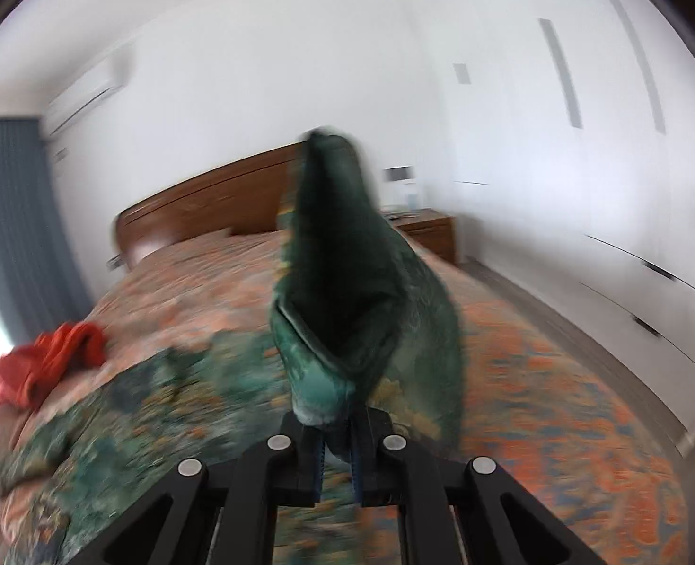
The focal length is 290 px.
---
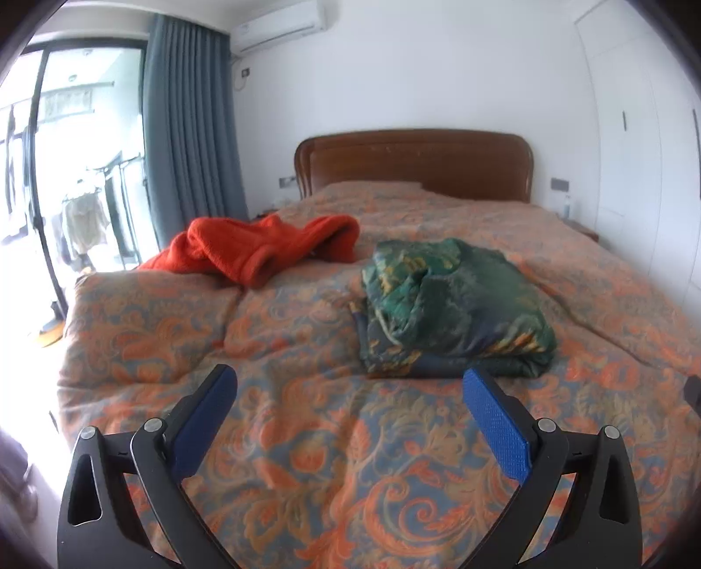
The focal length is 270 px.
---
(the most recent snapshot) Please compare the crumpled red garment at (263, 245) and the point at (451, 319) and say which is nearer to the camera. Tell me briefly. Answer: Should be the point at (451, 319).
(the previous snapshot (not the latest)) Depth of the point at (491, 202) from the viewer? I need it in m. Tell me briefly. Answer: Approximately 1.76 m.
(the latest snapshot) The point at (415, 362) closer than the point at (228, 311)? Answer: Yes.
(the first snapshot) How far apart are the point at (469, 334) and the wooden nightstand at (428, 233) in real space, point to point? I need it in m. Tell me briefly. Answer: Close to 1.48 m.
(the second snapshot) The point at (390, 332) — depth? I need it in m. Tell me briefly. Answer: 0.34 m from the camera.
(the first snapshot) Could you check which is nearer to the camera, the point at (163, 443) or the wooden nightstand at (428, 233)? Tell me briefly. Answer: Should be the point at (163, 443).
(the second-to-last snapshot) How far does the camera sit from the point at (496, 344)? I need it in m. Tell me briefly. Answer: Its depth is about 0.37 m.
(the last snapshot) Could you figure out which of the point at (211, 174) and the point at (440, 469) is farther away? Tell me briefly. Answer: The point at (211, 174) is further.
